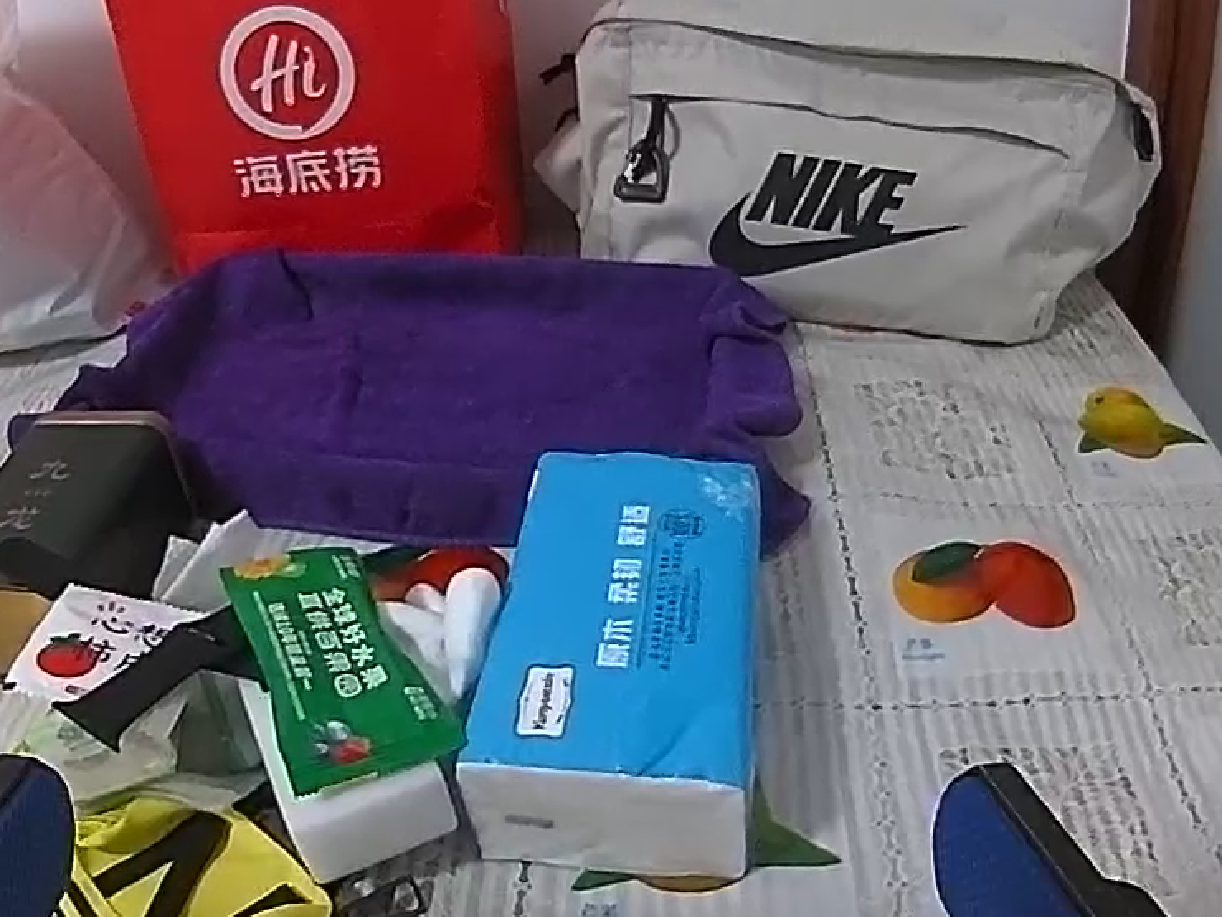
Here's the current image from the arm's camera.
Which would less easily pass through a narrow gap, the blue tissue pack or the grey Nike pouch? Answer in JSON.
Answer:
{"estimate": "the grey Nike pouch"}
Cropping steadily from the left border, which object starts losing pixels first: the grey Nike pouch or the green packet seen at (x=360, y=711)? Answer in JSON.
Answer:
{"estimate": "the green packet"}
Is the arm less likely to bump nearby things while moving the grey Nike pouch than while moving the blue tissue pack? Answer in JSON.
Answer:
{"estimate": "no"}
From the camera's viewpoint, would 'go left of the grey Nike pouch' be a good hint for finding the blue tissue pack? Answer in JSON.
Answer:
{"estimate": "yes"}
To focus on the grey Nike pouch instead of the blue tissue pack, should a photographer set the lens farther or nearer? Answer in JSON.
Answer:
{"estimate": "farther"}
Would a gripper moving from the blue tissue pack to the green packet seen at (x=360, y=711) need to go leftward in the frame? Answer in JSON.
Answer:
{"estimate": "yes"}
